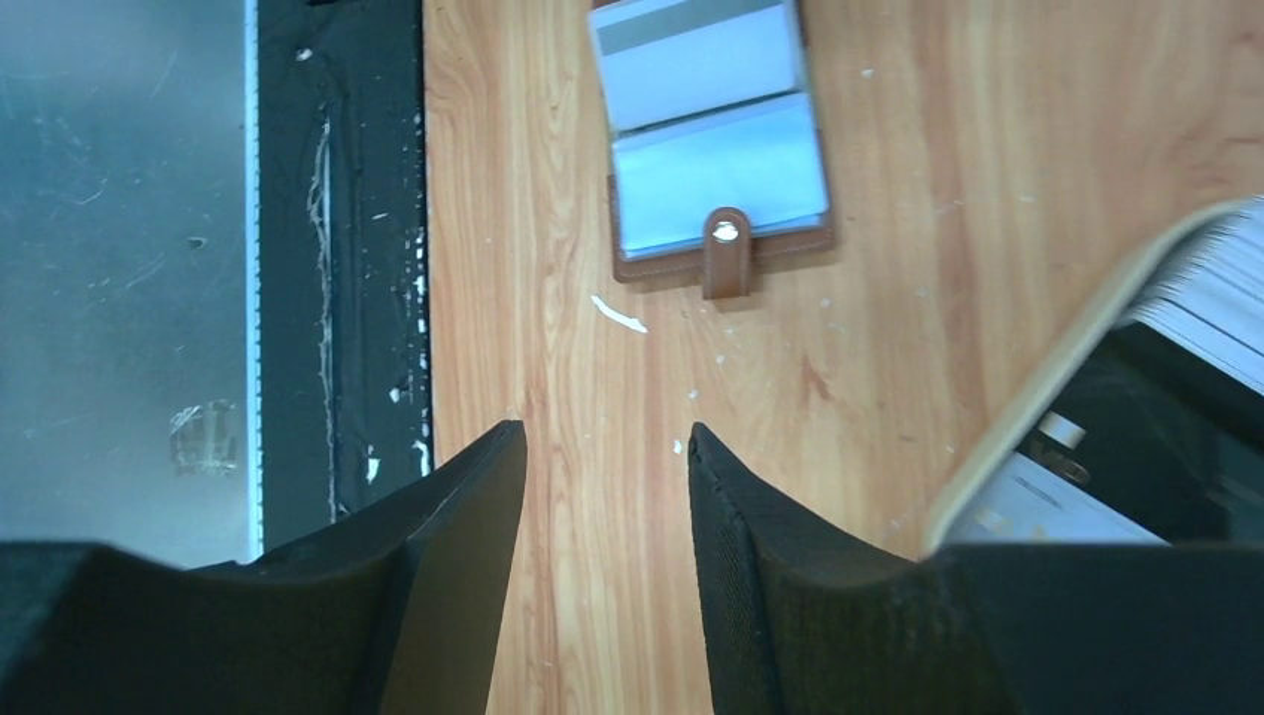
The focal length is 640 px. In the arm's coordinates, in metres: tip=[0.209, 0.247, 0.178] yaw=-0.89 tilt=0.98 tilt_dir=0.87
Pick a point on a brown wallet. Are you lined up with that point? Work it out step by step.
Brown wallet: pixel (726, 259)
Where the gripper would land, going straight down: (710, 423)
Gap right in the image ≈ 0.012 m
Gap up in the image ≈ 0.071 m
Image right, in the arm's axes = (cos(yaw), sin(yaw)) = (cos(-0.89), sin(-0.89)) = (0.629, -0.777)
Image up, in the arm's axes = (-sin(yaw), cos(yaw)) = (0.777, 0.629)
Move = gap right · image right + gap up · image up = 0.012 · (0.629, -0.777) + 0.071 · (0.777, 0.629) = (0.063, 0.035) m
Goal = tip + move = (0.209, 0.247) + (0.063, 0.035) = (0.272, 0.282) m
Length of the move = √(0.063² + 0.035²) = 0.072 m
Lined up (within 0.02 m)? 0.072 ≥ 0.02, so no
